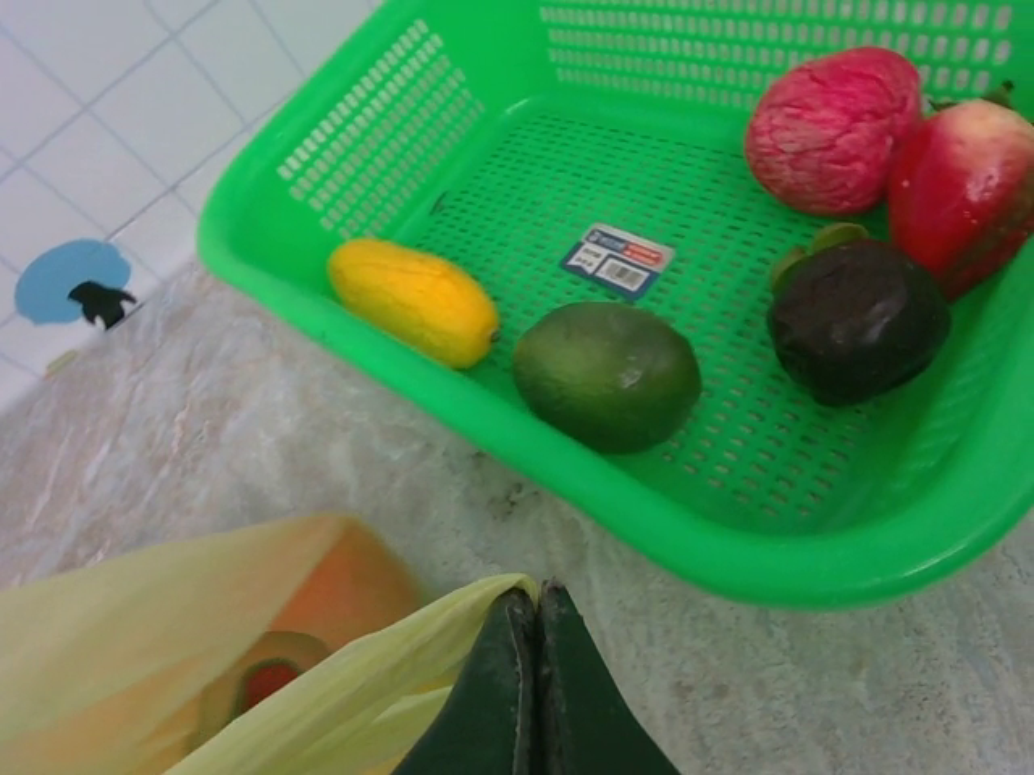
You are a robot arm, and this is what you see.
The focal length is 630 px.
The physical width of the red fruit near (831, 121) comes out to 2 inches.
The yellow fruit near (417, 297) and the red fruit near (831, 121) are 8 inches apart.
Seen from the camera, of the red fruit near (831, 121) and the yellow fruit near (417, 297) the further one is the yellow fruit.
